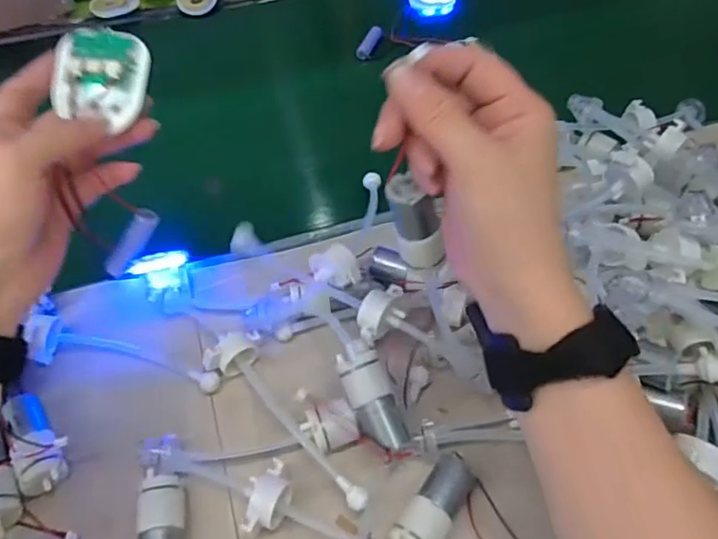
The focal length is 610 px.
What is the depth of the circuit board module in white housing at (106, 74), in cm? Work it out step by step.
Endpoints: (113, 29), (113, 134)
Physical size ≈ 5.7 cm
Apparent size = 134 - 29 = 105 px
Distance from the camera = focal length * physical size / apparent size = 610 * 5.7 / 105 = 33.1 cm
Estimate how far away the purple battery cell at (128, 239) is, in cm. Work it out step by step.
Endpoints: (151, 210), (111, 277)
Physical size ≈ 4.9 cm
Apparent size = sqrt((151 - 111)^2 + (277 - 210)^2) = 78 px
Distance from the camera = focal length * physical size / apparent size = 610 * 4.9 / 78 = 38.3 cm
